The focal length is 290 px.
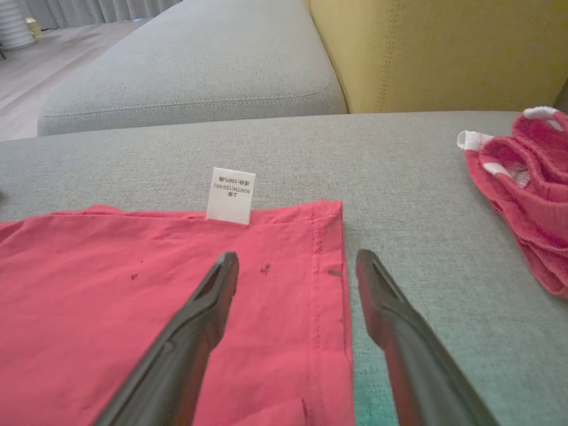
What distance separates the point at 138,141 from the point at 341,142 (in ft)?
0.659

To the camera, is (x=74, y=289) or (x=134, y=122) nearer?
(x=74, y=289)

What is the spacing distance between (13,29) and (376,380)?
3.755m

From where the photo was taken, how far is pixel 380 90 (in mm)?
450

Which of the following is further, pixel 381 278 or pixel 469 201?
pixel 469 201

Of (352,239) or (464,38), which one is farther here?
(464,38)

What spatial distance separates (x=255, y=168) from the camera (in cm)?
24.2

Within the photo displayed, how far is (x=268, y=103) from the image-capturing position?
1.612 ft

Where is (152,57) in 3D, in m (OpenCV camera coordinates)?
(-0.252, -0.298, 0.585)

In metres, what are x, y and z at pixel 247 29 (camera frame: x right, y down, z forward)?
(-0.085, -0.430, 0.714)

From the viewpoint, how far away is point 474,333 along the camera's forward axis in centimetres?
13.2

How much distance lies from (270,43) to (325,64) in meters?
0.133

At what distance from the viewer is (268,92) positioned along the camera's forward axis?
19.51 inches

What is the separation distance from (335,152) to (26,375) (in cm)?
24.6

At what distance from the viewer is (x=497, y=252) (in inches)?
6.55

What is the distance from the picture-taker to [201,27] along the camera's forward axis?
2.420 ft

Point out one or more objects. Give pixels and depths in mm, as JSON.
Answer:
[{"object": "yellow cushion", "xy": [445, 47], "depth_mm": 388}, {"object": "white label", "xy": [232, 195], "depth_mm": 183}, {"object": "seat", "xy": [438, 197], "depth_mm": 205}]

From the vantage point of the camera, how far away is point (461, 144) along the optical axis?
23.1 cm
